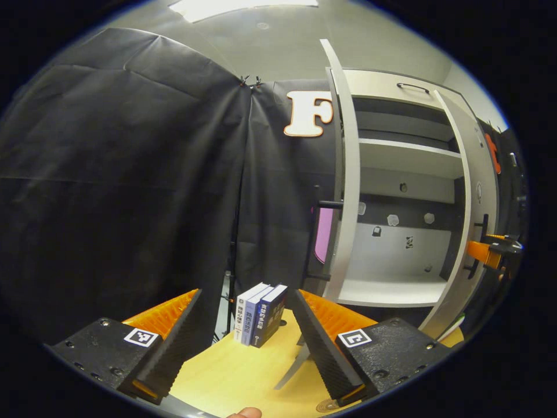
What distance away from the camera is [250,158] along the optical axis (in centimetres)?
81.2

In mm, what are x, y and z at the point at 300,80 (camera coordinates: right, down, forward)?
(150, -749, 743)

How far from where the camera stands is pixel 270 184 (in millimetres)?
826

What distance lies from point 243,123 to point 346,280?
843mm

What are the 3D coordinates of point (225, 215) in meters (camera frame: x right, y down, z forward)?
(-0.219, 0.031, 0.743)

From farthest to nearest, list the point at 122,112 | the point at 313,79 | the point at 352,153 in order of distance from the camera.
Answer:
the point at 313,79 → the point at 122,112 → the point at 352,153

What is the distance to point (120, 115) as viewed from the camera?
27.8 centimetres

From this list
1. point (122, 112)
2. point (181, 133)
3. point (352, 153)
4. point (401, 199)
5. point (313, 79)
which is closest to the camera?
point (352, 153)

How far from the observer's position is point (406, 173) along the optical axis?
1.900ft

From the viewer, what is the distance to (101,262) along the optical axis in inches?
11.48

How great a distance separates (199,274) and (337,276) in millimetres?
658

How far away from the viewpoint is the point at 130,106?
292 millimetres

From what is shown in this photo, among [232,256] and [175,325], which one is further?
[232,256]

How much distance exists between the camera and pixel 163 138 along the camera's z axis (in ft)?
1.401

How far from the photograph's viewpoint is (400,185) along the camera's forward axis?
1.941 feet

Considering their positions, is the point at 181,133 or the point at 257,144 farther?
the point at 257,144

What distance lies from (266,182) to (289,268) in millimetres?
461

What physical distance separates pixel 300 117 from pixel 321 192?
40.2cm

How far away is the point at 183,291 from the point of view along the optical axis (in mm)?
581

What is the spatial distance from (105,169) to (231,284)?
31.72 inches

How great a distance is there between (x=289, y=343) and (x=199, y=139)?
96.8 centimetres

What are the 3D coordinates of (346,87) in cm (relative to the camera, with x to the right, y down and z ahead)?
(9.0, -16.5, 16.8)

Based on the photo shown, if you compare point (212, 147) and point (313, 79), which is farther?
point (313, 79)
